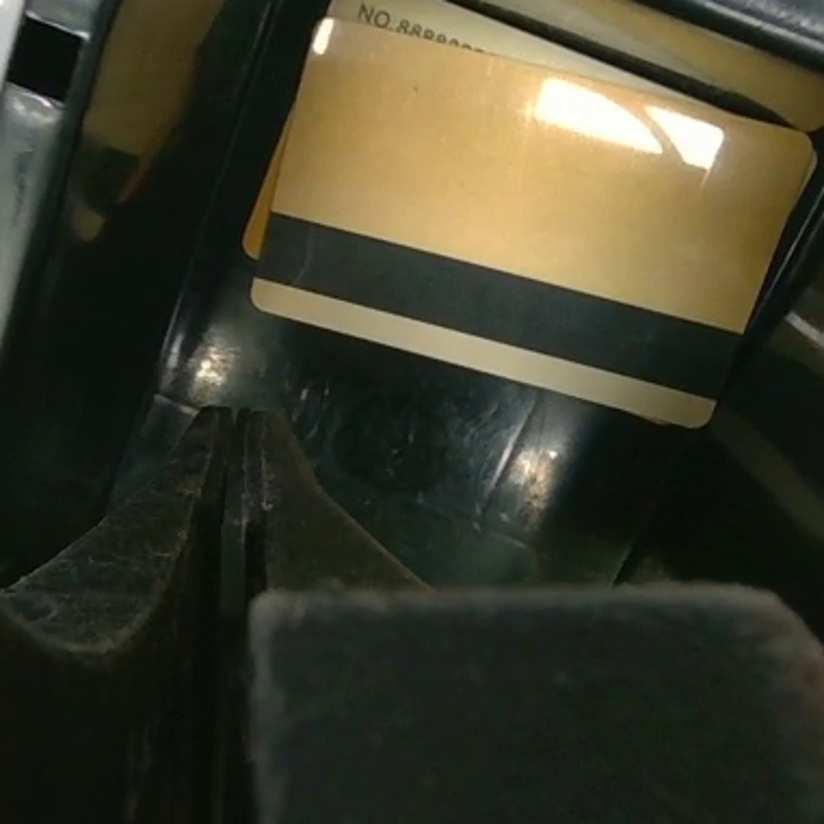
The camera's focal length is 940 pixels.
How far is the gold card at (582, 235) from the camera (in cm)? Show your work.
Actual span ~ 8.6 cm
Endpoints: (285, 153), (760, 284)
Span in pixels = sqrt((760 - 285)**2 + (284 - 153)**2) = 493 px
Depth = focal length * actual span / span in pixels = 940 * 8.6 / 493 = 16.4 cm
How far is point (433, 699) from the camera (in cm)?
3.2
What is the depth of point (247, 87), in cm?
16.3
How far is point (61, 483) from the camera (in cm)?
14.8
